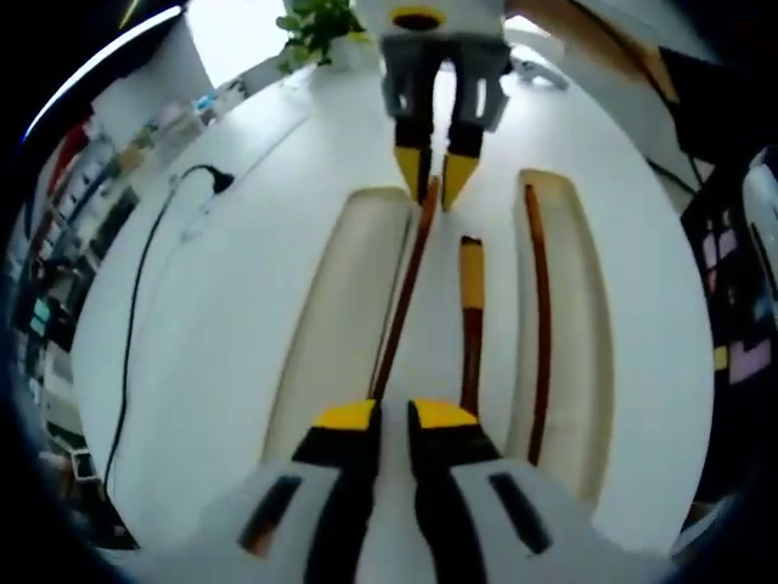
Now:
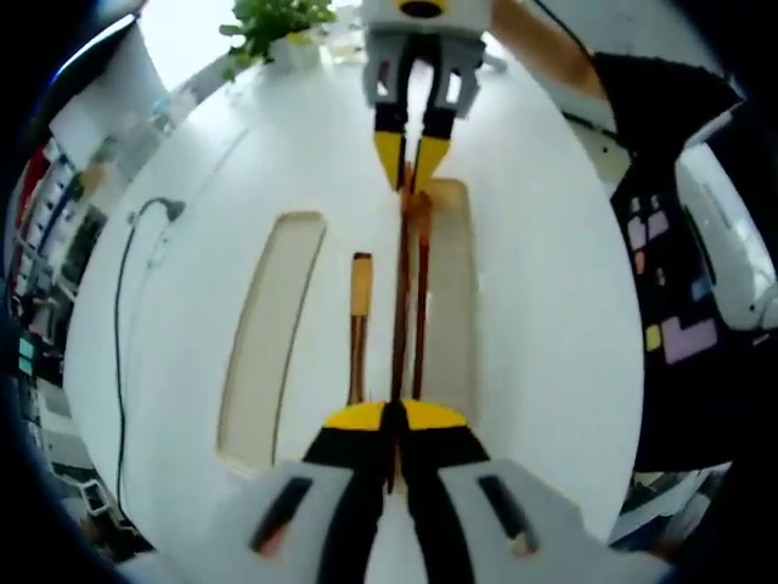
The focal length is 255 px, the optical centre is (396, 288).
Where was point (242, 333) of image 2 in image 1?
[298, 323]
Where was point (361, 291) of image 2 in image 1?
[475, 279]
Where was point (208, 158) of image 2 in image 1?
[261, 140]
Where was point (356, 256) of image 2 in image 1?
[464, 240]
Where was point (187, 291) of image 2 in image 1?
[225, 267]
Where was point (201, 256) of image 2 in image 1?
[248, 229]
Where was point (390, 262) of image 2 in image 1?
[503, 250]
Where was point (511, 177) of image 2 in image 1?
[599, 182]
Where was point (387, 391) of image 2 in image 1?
[507, 407]
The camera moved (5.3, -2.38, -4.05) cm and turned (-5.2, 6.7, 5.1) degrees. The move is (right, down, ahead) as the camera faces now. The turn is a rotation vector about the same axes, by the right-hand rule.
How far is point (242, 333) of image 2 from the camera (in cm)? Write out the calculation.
Match in image 1: (298, 323)
Lens distortion: too large to triangulate
Depth by eye ≈ 18.5 cm
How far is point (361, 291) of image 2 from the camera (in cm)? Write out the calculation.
Match in image 1: (475, 279)
Lens distortion: small
With the camera's turn undone = (475, 279) rotated by (5.2, -6.7, -5.1) degrees = (442, 251)
Parallax in x = 442 − 361 = 81 px
Pixels from centre = 442 − 396 = 46 px
Depth = (focal length × move right − pixels from centre × move ahead) ÷ parallax = (255 × 5.3 − 46 × (-4.05)) ÷ 81 = (1351.5 − (-186.3)) ÷ 81 = 1537.8 ÷ 81 = 19.0 cm
